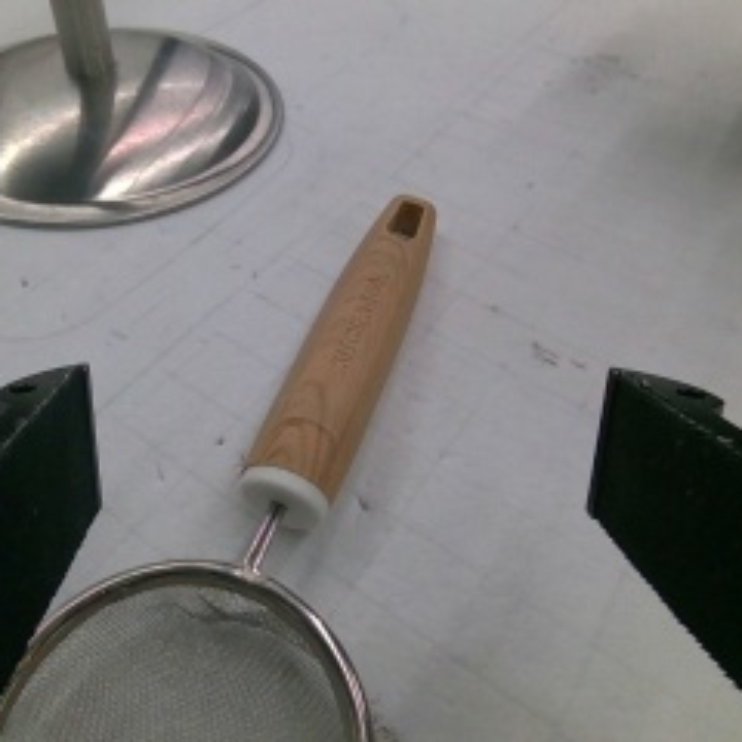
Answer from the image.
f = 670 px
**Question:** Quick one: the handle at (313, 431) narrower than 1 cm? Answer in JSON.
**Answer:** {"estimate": false}

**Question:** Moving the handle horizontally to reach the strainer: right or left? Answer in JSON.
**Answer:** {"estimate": "left"}

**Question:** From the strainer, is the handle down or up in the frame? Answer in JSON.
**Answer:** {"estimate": "up"}

